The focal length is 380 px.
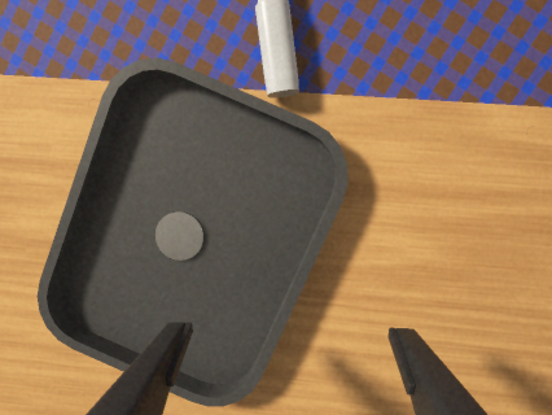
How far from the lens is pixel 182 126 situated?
184 millimetres

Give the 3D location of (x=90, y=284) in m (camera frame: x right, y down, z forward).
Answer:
(-0.096, 0.040, 0.194)

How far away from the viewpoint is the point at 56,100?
0.190 meters

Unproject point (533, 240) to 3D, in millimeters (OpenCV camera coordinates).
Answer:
(122, 16, 181)

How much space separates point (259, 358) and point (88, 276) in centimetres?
9.7

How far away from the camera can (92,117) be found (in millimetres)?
189

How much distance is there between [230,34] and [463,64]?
0.108 meters

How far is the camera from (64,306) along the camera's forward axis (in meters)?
0.195

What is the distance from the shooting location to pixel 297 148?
0.181 meters

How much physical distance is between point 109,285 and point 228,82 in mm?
119

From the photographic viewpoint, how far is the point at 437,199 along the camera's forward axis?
0.599 feet

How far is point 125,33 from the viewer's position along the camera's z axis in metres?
0.185

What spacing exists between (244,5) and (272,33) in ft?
0.089

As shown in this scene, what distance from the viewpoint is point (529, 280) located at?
0.601 feet
